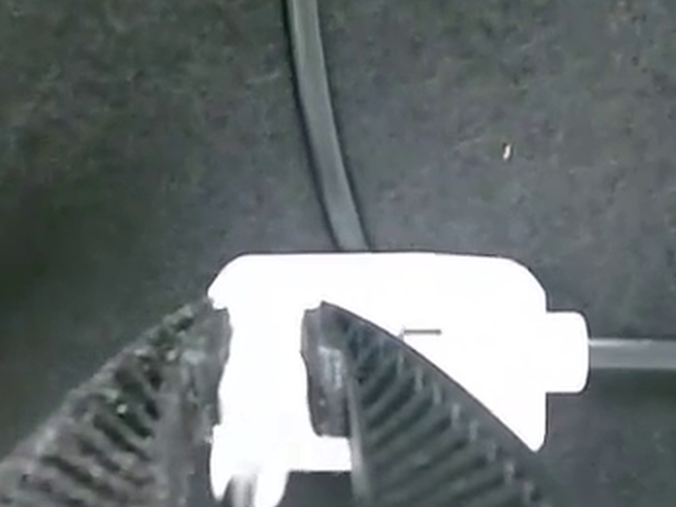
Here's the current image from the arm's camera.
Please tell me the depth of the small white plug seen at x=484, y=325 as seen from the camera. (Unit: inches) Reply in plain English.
The small white plug seen at x=484, y=325 has a depth from the camera of 5.4 inches.
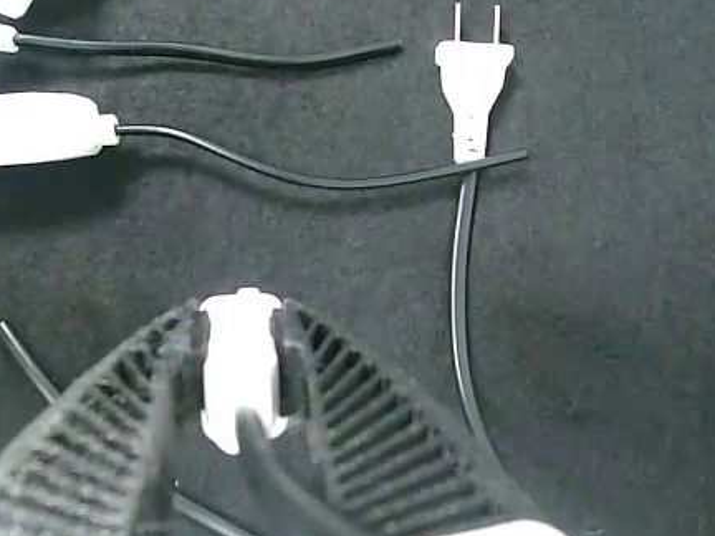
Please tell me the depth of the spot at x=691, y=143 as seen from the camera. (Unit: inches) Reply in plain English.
The spot at x=691, y=143 has a depth from the camera of 9.7 inches.
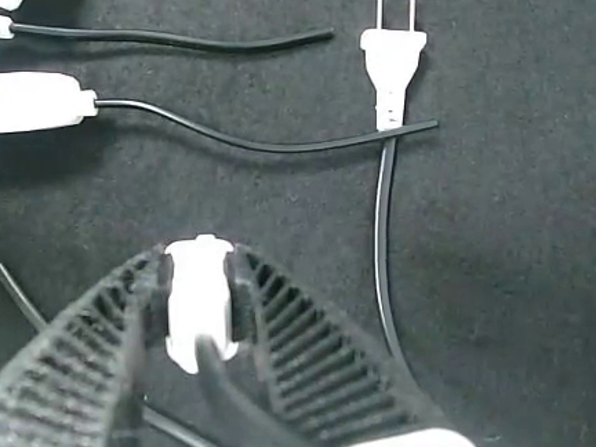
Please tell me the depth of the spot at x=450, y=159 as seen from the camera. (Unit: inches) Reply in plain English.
The spot at x=450, y=159 has a depth from the camera of 9.5 inches.
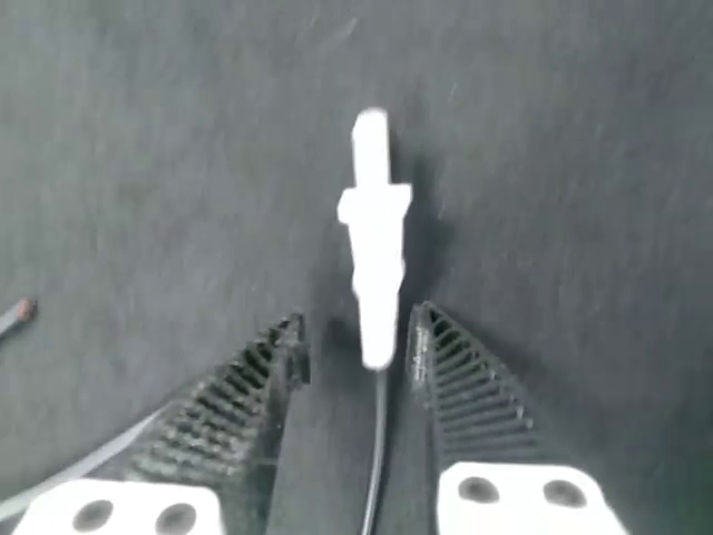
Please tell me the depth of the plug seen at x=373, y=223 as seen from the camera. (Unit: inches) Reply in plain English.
The plug seen at x=373, y=223 has a depth from the camera of 4.7 inches.
